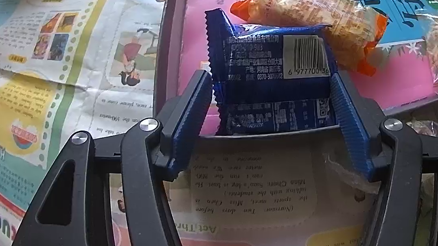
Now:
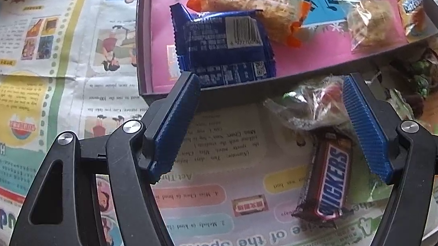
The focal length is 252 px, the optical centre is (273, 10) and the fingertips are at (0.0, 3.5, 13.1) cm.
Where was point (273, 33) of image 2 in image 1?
[341, 55]
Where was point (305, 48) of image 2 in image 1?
[378, 76]
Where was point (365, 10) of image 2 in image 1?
out of view
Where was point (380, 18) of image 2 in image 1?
out of view
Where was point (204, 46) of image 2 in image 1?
[251, 74]
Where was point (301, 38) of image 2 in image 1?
[374, 62]
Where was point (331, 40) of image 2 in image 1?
[407, 66]
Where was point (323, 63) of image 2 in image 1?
[398, 97]
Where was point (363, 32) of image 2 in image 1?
out of view
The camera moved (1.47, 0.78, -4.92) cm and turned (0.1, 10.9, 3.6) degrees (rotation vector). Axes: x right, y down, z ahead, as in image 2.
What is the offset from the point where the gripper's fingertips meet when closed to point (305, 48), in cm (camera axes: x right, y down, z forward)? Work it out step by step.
Match in image 1: (378, 76)
Lens distortion: too large to triangulate
Depth by eye ≈ 21.6 cm
Right of the camera = (x − centre x) × depth ÷ focal length = (305 − 273) × 21.6 ÷ 252 = 2.7 cm
Down from the camera = (y − centre y) × depth ÷ focal length = (48 − 10) × 21.6 ÷ 252 = 3.3 cm
From the fingertips = (right, down, depth) − fingertips = (2.7, 3.3, 21.6) − (0.0, 3.5, 13.1) = (2.7, -0.2, 8.5) cm
Is that point where the fingertips would close? no
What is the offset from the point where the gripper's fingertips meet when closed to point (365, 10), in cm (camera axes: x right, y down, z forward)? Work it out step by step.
Match in image 1: out of view, so can't triangulate
Depth by eye ≈ 21.8 cm
Right of the camera ≈ 8.3 cm
Down from the camera ≈ 0.0 cm
From the fingertips = (right, down, depth) − fingertips = (8.3, 0.0, 21.8) − (0.0, 3.5, 13.1) = (8.3, -3.5, 8.7) cm
Is that point where the fingertips would close? no
